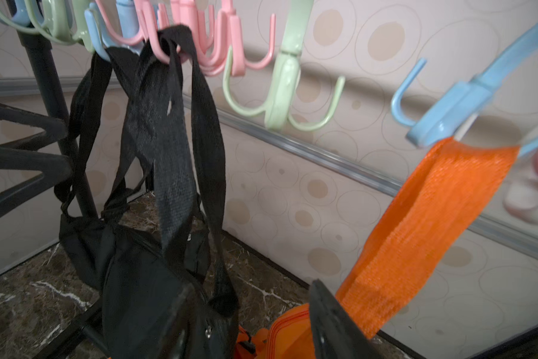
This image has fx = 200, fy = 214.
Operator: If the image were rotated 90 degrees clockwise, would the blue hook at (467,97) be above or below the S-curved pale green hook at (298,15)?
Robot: below
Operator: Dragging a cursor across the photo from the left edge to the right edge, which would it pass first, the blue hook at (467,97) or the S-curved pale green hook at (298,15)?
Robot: the S-curved pale green hook
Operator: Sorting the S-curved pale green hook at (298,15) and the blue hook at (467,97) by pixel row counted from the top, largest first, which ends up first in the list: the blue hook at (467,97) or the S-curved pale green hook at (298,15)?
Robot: the blue hook
